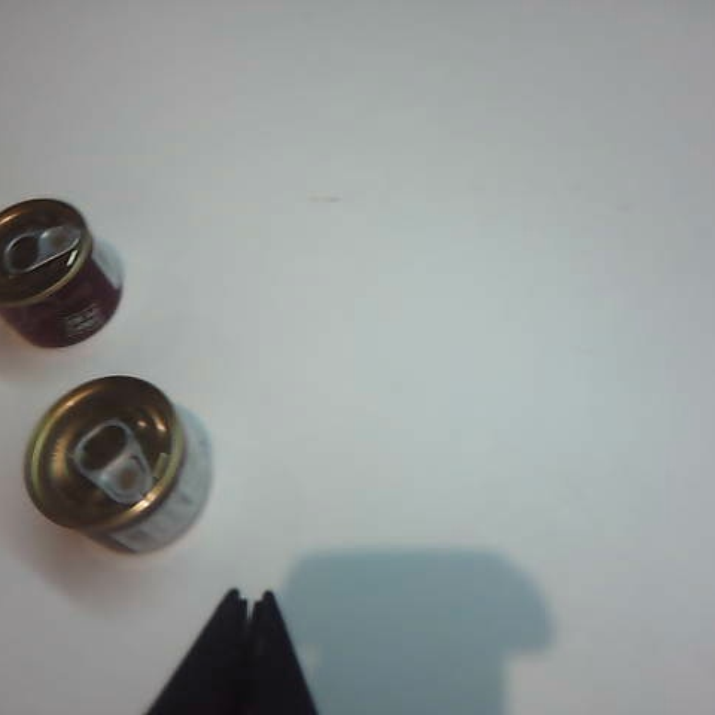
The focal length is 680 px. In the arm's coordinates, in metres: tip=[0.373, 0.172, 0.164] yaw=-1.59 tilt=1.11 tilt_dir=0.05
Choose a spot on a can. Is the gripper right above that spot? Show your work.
Can: pixel (33, 261)
Going straight down, the gripper lands at: (342, 706)
Error right in the picture: about -0.124 m
Error up in the picture: about 0.158 m
Picture right, in the arm's axes = (cos(yaw), sin(yaw)) = (cos(-1.59), sin(-1.59)) = (-0.019, -1.000)
Picture up, in the arm's axes = (-sin(yaw), cos(yaw)) = (1.000, -0.019)
Move = error right * picture right + error up * picture up = -0.124 * (-0.019, -1.000) + 0.158 * (1.000, -0.019) = (0.160, 0.121) m
Target = tip + move = (0.373, 0.172) + (0.160, 0.121) = (0.533, 0.293) m
Distance to move = sqrt(0.160^2 + 0.121^2) = 0.201 m
Lined up (within 0.02 m)? 0.201 >= 0.02, so no
